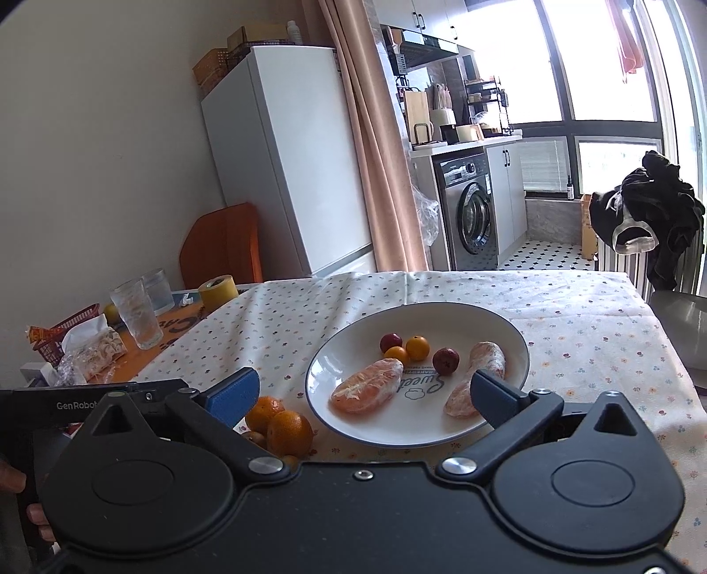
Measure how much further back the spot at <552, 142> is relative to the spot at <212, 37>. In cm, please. 103
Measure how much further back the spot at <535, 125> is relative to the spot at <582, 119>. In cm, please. 33
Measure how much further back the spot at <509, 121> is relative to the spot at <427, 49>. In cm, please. 70
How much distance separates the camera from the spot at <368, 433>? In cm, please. 26
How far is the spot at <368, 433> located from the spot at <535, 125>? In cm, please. 286
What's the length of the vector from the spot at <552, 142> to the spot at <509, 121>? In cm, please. 41
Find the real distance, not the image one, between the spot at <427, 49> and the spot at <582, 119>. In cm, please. 134
